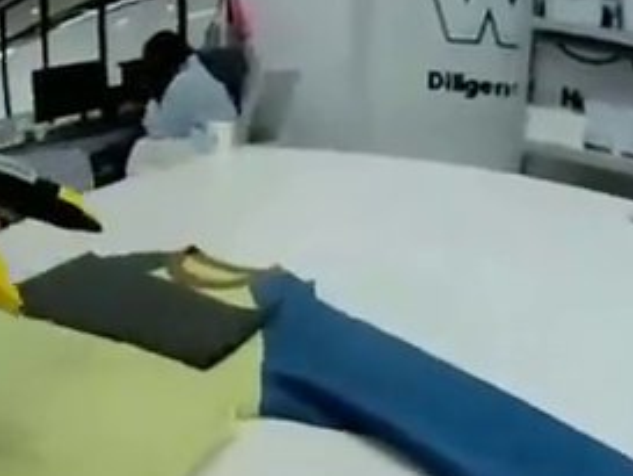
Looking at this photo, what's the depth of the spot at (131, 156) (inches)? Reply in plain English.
The range from the camera to the spot at (131, 156) is 87.7 in.
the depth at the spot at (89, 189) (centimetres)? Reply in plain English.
Measured from the camera, the spot at (89, 189) is 225.2 cm away.
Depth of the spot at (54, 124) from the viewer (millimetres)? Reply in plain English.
Along the camera's viewing axis, the spot at (54, 124) is 2705 mm out.
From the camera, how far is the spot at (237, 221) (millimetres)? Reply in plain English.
From the viewpoint of this photo, the spot at (237, 221) is 682 mm away.
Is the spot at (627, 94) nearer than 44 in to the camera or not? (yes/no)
no
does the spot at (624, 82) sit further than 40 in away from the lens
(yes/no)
yes
